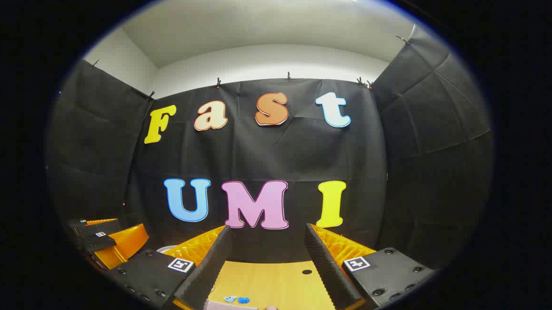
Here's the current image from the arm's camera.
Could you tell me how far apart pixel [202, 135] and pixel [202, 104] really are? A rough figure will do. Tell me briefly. Straight line: 12 in.
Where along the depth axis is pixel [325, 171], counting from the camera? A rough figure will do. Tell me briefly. It's roughly 35 in from the lens.
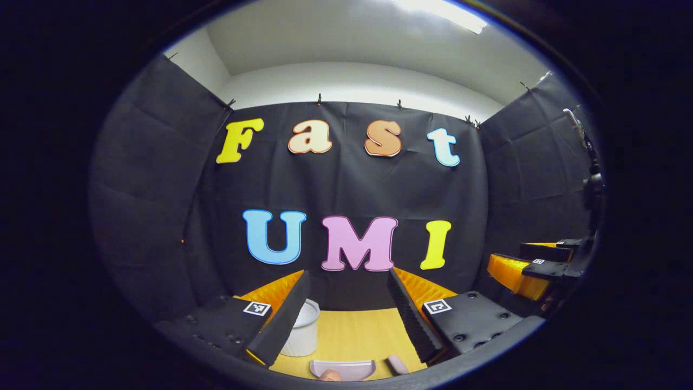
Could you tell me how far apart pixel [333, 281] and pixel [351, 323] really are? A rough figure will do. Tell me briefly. Straight line: 8 in.
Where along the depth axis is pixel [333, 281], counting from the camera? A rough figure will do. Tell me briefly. It's roughly 22 in from the lens.
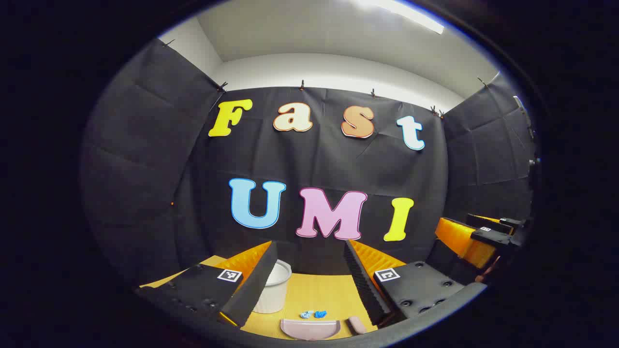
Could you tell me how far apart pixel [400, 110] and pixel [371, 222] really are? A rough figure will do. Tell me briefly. Straight line: 33 in.
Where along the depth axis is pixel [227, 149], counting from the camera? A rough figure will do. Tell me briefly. It's roughly 32 in from the lens.
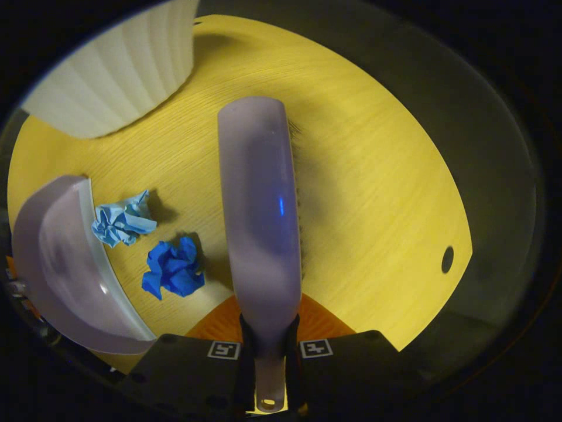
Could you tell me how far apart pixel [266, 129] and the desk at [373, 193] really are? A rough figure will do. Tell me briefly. Straight line: 6 in.
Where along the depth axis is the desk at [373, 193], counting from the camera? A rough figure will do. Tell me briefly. It's roughly 7 in from the lens.
